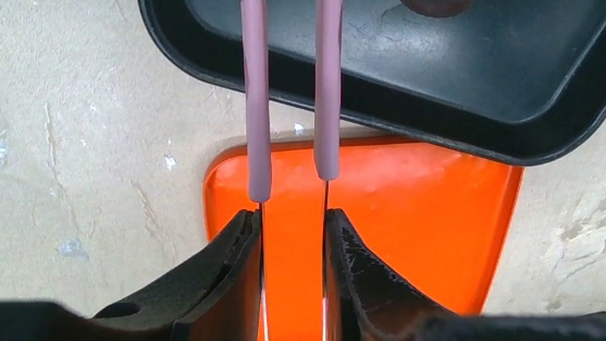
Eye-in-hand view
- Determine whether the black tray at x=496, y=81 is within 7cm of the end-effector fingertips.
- nope
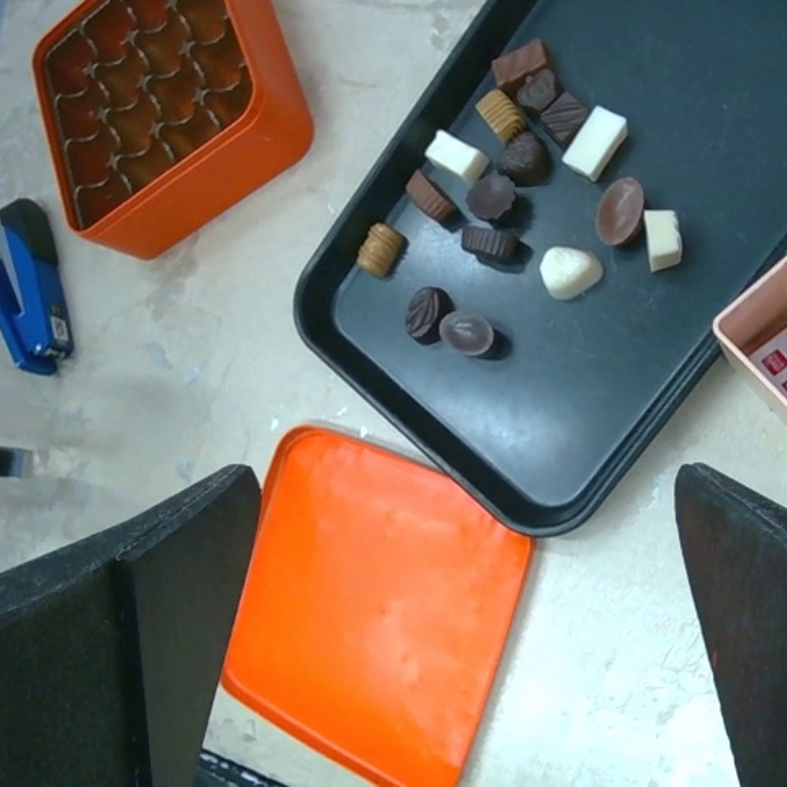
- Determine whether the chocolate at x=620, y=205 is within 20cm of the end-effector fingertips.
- nope
